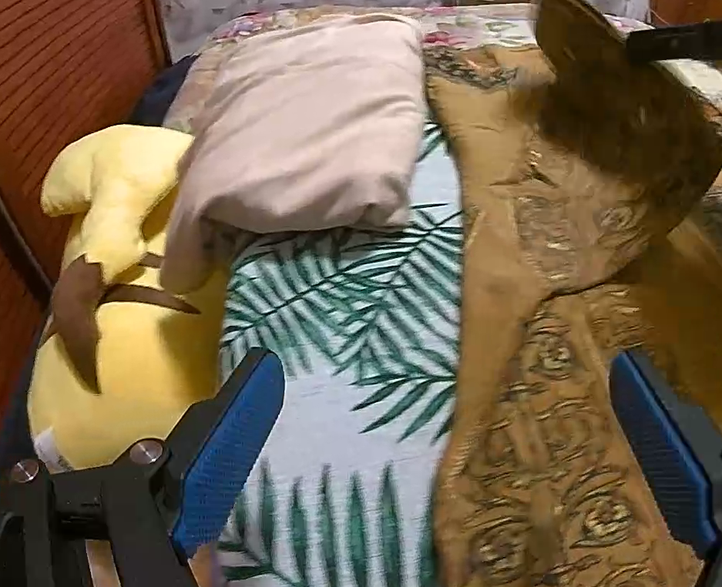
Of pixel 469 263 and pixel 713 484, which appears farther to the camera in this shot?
pixel 469 263

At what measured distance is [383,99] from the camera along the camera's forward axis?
250mm

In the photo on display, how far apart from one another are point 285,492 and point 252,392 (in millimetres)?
73

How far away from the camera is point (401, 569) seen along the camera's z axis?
0.448 feet

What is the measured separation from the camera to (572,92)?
0.279m

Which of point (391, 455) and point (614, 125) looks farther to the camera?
point (614, 125)

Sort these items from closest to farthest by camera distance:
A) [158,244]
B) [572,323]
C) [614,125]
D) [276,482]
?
[276,482], [572,323], [614,125], [158,244]

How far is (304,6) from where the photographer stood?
176.5 centimetres

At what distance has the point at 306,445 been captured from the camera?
168 mm

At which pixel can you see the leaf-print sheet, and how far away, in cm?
[334,407], 17.6 cm

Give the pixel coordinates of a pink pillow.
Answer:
(303, 132)

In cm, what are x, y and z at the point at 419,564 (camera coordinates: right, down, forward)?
(1.5, 8.8, 13.7)

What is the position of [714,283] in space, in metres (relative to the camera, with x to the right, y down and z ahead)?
(0.169, 0.000, 0.186)

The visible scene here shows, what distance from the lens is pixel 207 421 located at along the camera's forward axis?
8.9 cm

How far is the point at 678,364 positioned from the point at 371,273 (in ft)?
0.462

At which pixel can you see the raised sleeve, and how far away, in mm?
(618,115), 243 mm

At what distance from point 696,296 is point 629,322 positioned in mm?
42

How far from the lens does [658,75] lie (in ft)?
0.674

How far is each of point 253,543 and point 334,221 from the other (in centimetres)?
14.4

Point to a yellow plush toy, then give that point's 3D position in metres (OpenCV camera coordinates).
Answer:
[110, 300], at (-0.182, 0.010, 0.312)

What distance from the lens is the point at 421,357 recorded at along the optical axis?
0.610 feet
